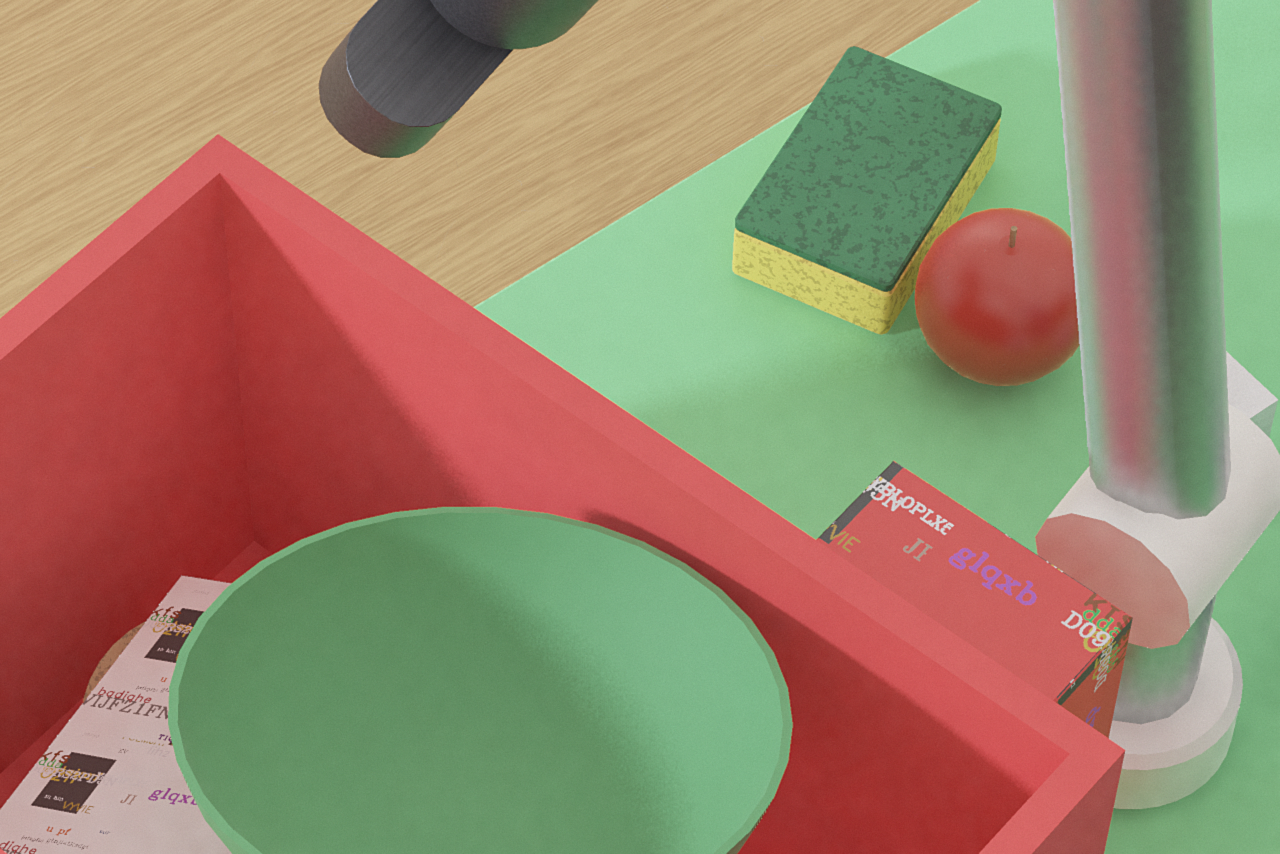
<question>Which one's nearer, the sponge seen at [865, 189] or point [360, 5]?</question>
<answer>the sponge seen at [865, 189]</answer>
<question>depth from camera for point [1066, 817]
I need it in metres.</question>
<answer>1.3 metres</answer>
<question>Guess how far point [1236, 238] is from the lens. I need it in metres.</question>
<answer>1.7 metres</answer>
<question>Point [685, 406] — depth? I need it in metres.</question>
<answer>1.7 metres</answer>
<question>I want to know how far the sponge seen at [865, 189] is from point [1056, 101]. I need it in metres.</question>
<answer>0.1 metres</answer>
